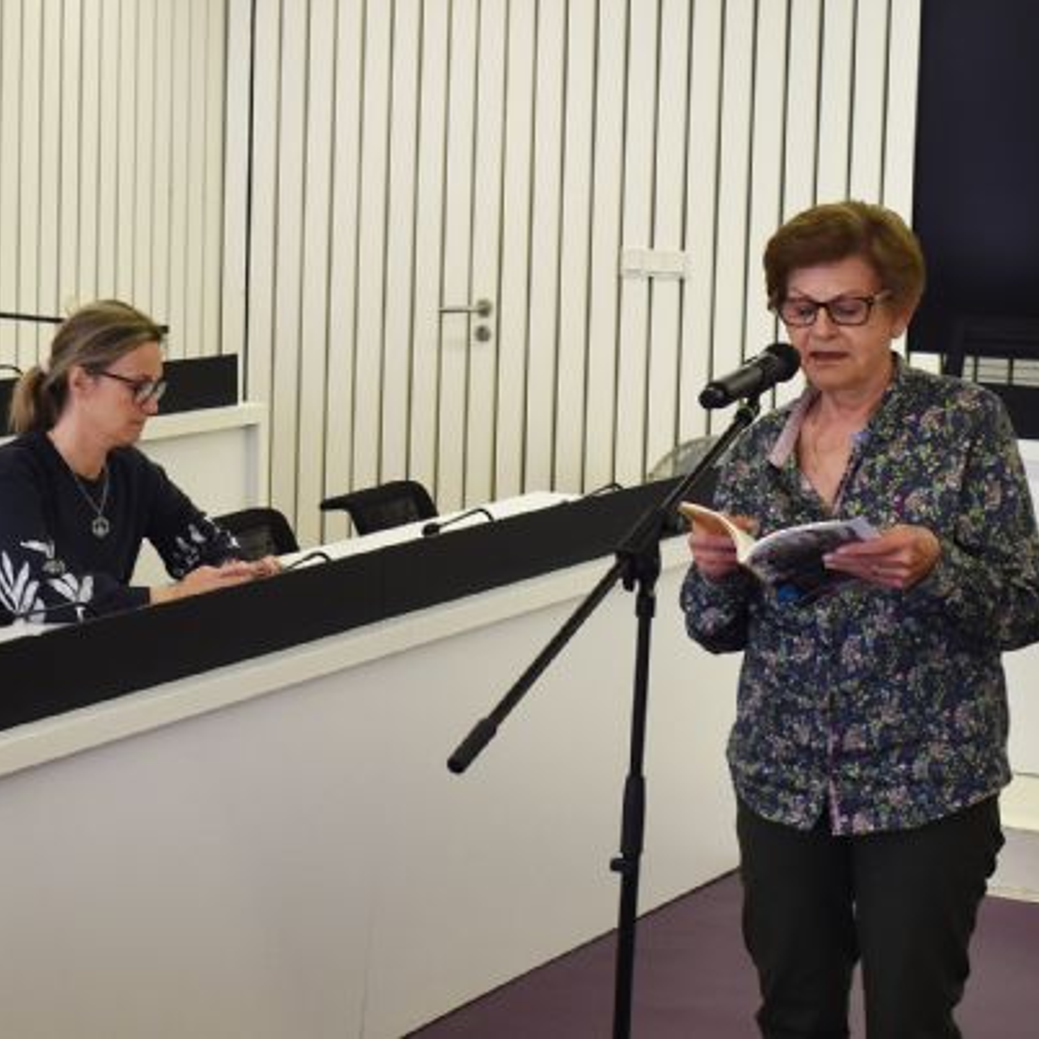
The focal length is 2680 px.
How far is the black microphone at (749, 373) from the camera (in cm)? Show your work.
Edge pixels: (704, 409), (797, 352)
Actual size across the view ≈ 13.9 cm
Size in the image = √((797 - 704)² + (409 - 352)²) = 109 px
Depth = focal length × actual size / size in the image = 2680 × 13.9 / 109 = 341.8 cm
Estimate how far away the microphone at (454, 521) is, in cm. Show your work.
Edge pixels: (421, 531), (493, 513)
Actual size across the view ≈ 15.3 cm
Size in the image = √((493 - 421)² + (531 - 513)²) = 74 px
Depth = focal length × actual size / size in the image = 2680 × 15.3 / 74 = 554.1 cm
